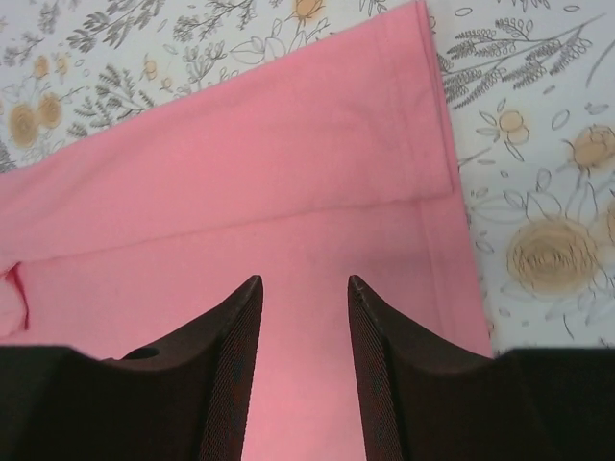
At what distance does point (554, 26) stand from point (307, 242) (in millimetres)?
169

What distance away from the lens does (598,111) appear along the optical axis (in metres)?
0.174

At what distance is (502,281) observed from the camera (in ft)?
0.653

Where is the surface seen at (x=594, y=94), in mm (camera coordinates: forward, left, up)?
(174, -133, 65)

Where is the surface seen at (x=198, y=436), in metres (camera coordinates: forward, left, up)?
(0.067, 0.020, -0.036)

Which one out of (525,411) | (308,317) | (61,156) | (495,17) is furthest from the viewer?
(61,156)

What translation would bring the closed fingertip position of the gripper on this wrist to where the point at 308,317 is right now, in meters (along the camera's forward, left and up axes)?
(0.098, -0.002, -0.035)

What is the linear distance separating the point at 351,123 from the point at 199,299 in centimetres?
16.7

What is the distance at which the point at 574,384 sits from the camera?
3.2cm

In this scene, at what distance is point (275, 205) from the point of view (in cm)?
24.8

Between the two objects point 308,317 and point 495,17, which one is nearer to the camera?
point 495,17

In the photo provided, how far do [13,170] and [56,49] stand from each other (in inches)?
4.88

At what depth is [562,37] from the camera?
176 millimetres

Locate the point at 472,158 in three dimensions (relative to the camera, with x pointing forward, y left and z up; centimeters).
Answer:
(19.8, -8.7, 4.0)

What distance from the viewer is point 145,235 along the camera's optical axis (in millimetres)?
297

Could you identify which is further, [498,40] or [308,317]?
[308,317]

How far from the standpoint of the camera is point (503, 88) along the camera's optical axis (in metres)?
0.188

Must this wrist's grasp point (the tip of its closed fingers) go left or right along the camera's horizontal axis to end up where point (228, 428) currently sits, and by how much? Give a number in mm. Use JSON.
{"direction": "left", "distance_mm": 17}

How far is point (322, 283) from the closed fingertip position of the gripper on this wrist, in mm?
93

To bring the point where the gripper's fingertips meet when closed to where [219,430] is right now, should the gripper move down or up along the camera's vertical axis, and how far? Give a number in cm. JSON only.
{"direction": "down", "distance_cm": 2.2}

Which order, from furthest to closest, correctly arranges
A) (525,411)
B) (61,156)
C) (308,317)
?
1. (61,156)
2. (308,317)
3. (525,411)

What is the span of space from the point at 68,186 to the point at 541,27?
35.8cm

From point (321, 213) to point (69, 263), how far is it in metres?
0.250

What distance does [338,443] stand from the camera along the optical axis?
25.0 centimetres

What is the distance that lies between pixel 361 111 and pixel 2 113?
34.9 cm

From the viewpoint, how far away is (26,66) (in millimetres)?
331

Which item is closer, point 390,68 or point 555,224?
point 555,224
